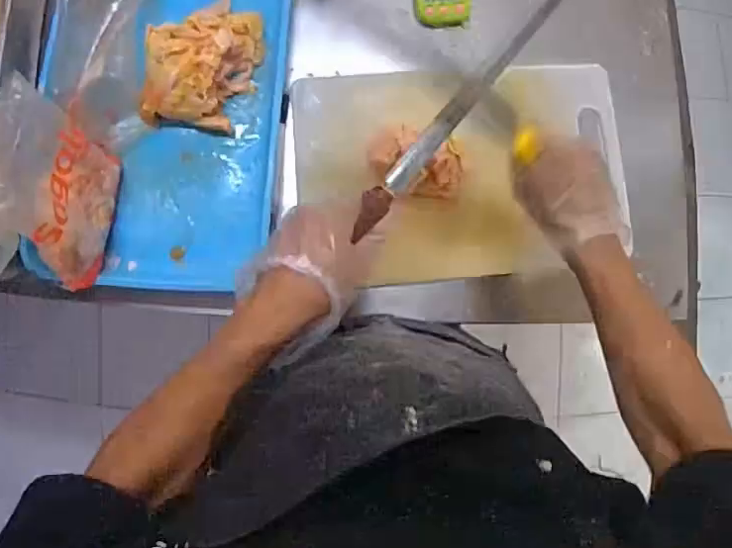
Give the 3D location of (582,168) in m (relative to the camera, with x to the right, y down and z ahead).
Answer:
(0.184, -0.087, 0.489)

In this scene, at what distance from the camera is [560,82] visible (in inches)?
27.22

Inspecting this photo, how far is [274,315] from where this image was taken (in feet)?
1.42

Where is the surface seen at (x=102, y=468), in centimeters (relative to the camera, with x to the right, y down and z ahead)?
(-20.5, 15.8, 42.9)

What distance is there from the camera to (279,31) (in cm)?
65.9

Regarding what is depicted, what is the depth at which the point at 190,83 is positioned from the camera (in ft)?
2.06

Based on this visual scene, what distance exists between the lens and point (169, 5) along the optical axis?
2.138 feet

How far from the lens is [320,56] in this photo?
70.5 centimetres

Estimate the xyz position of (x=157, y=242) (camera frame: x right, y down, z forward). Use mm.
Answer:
(-242, -32, 677)

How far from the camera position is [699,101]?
158.4 centimetres

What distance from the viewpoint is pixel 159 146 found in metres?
0.67

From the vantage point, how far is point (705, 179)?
160.0cm
